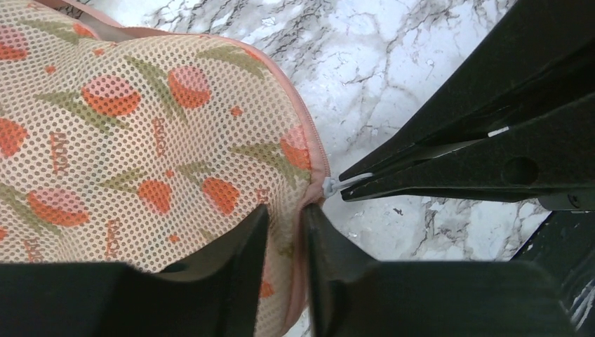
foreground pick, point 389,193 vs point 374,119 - point 389,193
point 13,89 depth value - 16.1 cm
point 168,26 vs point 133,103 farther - point 168,26
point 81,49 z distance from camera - 16.9 cm
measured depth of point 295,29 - 24.7 cm
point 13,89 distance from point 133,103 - 6.4 cm
